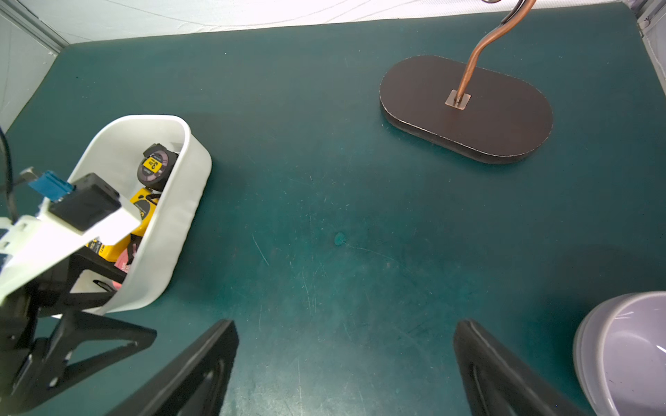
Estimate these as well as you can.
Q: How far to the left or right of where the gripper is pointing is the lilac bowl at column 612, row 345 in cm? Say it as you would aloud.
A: right: twenty-four centimetres
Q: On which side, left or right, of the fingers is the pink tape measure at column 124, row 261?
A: left
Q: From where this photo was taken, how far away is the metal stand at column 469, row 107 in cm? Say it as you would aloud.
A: thirty-one centimetres
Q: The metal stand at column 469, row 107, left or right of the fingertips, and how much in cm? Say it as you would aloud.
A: right: seventeen centimetres
